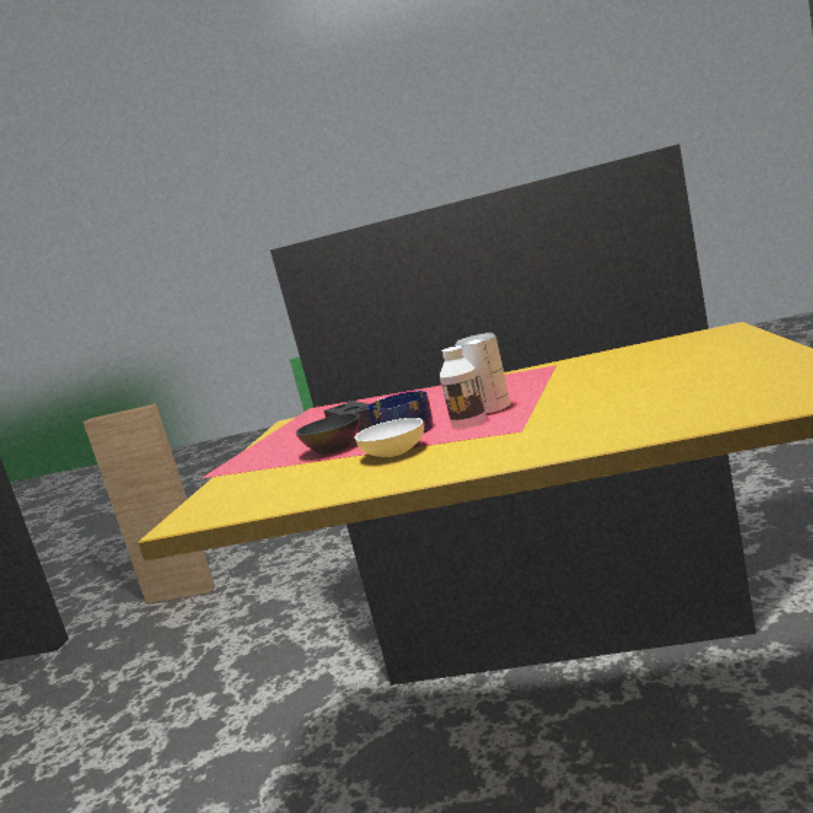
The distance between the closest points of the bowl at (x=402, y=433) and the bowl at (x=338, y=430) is 4.7cm.
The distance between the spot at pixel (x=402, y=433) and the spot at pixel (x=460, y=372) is 14.3cm.
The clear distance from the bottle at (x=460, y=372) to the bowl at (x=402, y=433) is 5.7cm.
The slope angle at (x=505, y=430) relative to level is 1 deg.
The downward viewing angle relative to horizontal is 12 deg.
